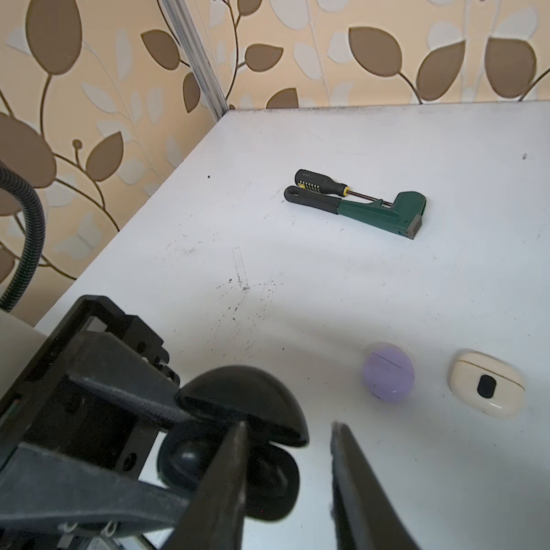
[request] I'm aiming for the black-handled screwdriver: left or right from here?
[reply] right
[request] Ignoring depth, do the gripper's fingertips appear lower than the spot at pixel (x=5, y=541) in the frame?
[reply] no
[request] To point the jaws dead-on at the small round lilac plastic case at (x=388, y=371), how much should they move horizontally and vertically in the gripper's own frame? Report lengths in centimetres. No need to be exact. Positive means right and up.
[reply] 10, -14
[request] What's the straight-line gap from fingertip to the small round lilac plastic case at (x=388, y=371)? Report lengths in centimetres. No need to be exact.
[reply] 25
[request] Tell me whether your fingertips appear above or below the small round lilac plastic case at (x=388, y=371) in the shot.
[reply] below
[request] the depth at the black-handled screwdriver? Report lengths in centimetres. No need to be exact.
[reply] 49
